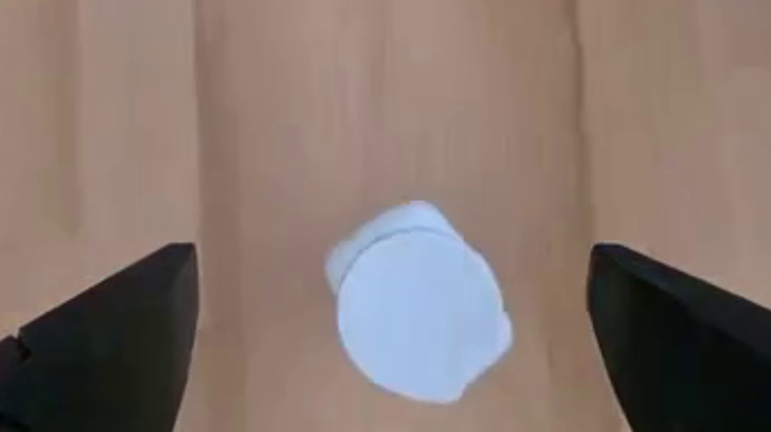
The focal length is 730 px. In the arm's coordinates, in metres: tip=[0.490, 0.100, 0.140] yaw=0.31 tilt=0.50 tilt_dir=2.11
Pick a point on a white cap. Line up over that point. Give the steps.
White cap: pixel (424, 324)
Where the gripper would land: (411, 259)
Gap right in the image ~ 0.003 m
Gap up in the image ~ -0.015 m
Image right, in the arm's axes = (cos(yaw), sin(yaw)) = (cos(0.31), sin(0.31)) = (0.952, 0.305)
Image up, in the arm's axes = (-sin(yaw), cos(yaw)) = (-0.305, 0.952)
Move = gap right * image right + gap up * image up = 0.003 * (0.952, 0.305) + (-0.015) * (-0.305, 0.952) = (0.007, -0.013) m
New position = tip + move = (0.490, 0.100) + (0.007, -0.013) = (0.497, 0.087) m
Distance to move = sqrt(0.007**2 + (-0.013)**2) = 0.015 m
Already lined up (within 0.02 m)? 0.015 < 0.02, so yes
